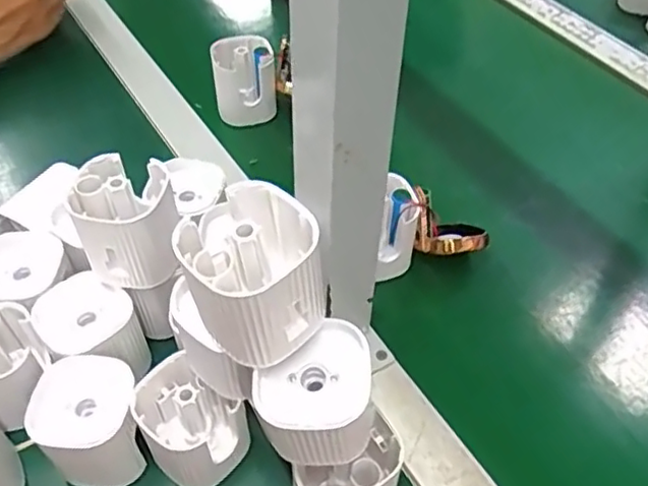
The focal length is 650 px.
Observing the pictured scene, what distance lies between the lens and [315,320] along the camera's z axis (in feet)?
1.009

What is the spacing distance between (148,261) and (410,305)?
24.8 centimetres

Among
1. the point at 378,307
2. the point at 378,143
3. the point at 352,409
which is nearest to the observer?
the point at 352,409

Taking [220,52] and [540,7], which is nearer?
[220,52]

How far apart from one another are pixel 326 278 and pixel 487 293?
8.42 inches

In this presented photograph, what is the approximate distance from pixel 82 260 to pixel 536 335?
1.226 feet

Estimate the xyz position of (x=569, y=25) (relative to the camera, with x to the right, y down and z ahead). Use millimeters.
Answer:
(273, -242, 728)

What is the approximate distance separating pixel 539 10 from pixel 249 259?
61.4cm

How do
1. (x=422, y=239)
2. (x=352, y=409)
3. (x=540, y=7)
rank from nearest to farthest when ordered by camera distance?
(x=352, y=409) → (x=422, y=239) → (x=540, y=7)

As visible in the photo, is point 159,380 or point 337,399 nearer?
point 337,399

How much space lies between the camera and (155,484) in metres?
0.401

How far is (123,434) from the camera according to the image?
14.34 inches

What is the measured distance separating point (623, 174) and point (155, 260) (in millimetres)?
463

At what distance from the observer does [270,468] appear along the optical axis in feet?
1.333

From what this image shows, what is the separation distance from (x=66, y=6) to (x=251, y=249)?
53.0 centimetres

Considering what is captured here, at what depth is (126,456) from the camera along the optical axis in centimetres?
37.7

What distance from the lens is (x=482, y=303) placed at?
1.821ft

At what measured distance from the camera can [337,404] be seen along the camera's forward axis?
299mm

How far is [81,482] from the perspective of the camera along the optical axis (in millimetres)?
383

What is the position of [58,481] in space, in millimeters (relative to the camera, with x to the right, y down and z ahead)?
(-163, 146, 400)

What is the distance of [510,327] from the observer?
564 mm

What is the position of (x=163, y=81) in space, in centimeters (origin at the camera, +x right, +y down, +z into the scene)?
(-19.8, -19.9, 80.7)

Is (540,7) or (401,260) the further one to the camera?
(540,7)
